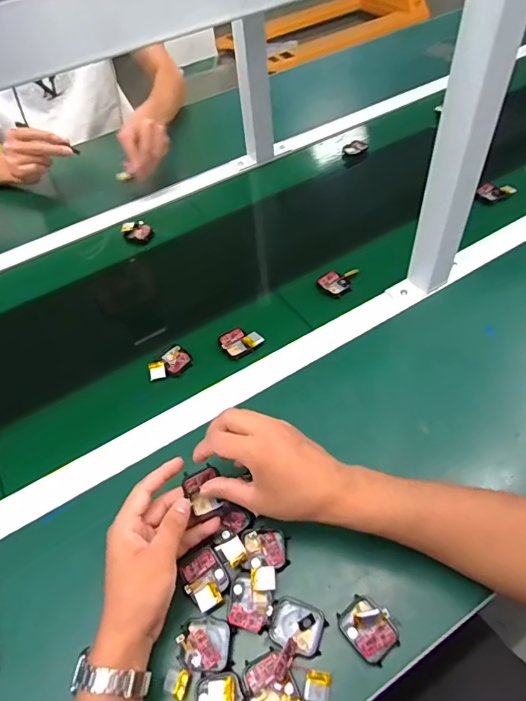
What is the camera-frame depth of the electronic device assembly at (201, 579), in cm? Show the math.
Opposite edges: (189, 555), (219, 605)
Actual span across the view ≈ 5.3 cm
Span in the image = sqrt((219 - 189)^2 + (605 - 555)^2) = 58 px
Focal length ≈ 460 px
Distance = focal length * actual span / span in the image = 460 * 5.3 / 58 = 42.0 cm
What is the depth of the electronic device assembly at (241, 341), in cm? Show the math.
Opposite edges: (222, 351), (257, 333)
Actual span across the view ≈ 5.2 cm
Span in the image = sqrt((257 - 222)^2 + (351 - 333)^2) = 39 px
Distance = focal length * actual span / span in the image = 460 * 5.2 / 39 = 61.3 cm
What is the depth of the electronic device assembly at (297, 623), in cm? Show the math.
Opposite edges: (271, 618), (322, 635)
Actual span across the view ≈ 4.7 cm
Span in the image = sqrt((322 - 271)^2 + (635 - 618)^2) = 54 px
Distance = focal length * actual span / span in the image = 460 * 4.7 / 54 = 40.0 cm
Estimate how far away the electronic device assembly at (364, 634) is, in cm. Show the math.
Opposite edges: (350, 603), (395, 647)
Actual span across the view ≈ 5.4 cm
Span in the image = sqrt((395 - 350)^2 + (647 - 603)^2) = 63 px
Distance = focal length * actual span / span in the image = 460 * 5.4 / 63 = 39.4 cm
